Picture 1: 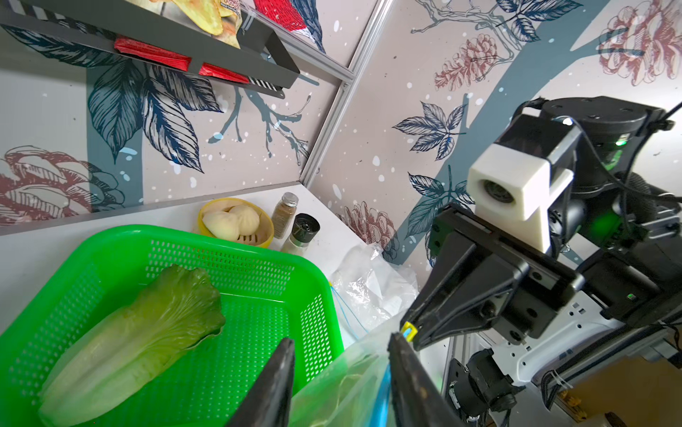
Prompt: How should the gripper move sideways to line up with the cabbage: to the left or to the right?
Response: left

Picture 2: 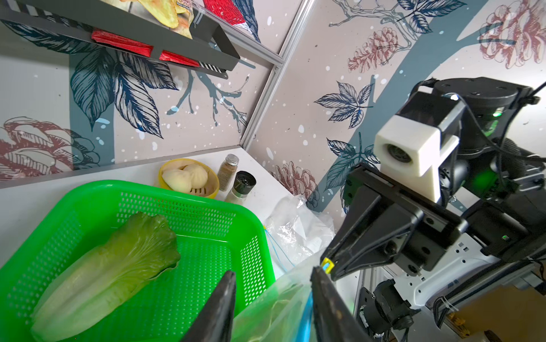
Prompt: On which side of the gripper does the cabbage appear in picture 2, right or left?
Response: left

